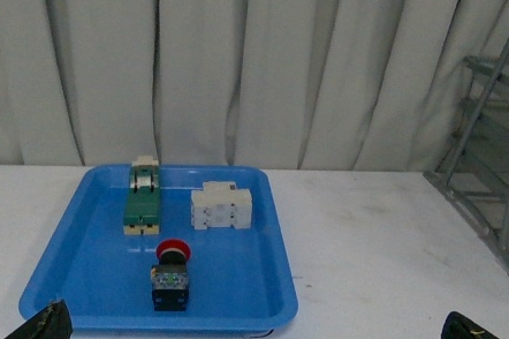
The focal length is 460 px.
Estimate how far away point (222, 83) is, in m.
0.659
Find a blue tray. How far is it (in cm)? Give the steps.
Pixel: (93, 266)
Endpoints: (47, 245), (285, 251)
Apparent size = sqrt((285 - 47)**2 + (251 - 245)**2) = 238 px
True size ~ 26.5 cm
Depth = focal length * true size / apparent size = 460 * 26.5 / 238 = 51.2 cm
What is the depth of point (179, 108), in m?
0.681
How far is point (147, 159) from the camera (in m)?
0.695
